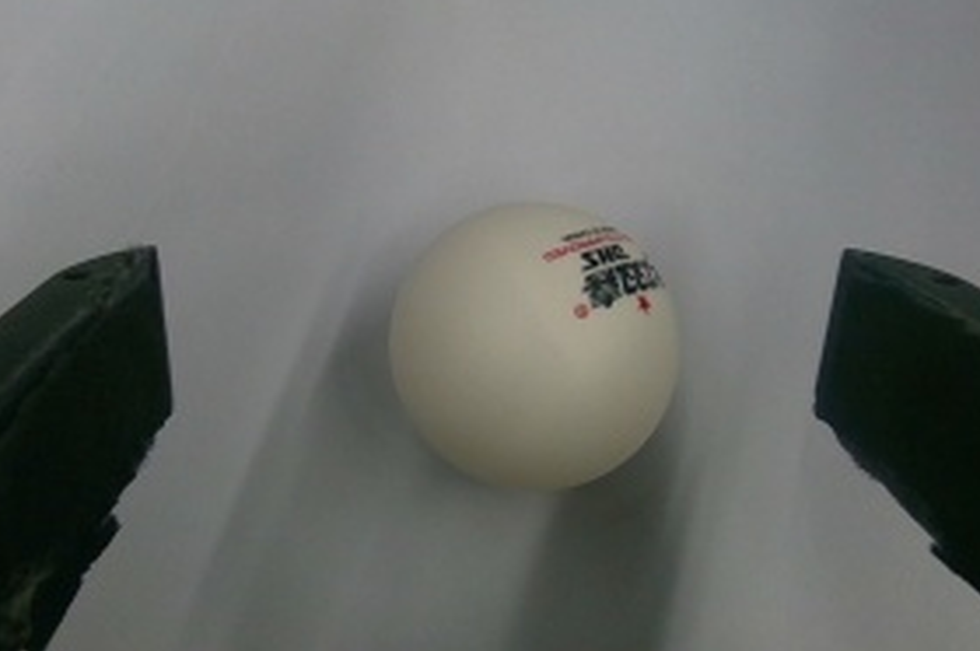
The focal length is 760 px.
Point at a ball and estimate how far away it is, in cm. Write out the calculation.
Location: (533, 341)
Endpoints: (390, 348), (677, 348)
Apparent size = 677 − 390 = 287 px
Real size ≈ 3.7 cm
Distance = focal length × real size / apparent size = 760 × 3.7 / 287 = 9.8 cm
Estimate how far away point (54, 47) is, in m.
0.154
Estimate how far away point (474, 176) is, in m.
0.143
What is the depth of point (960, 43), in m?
0.152
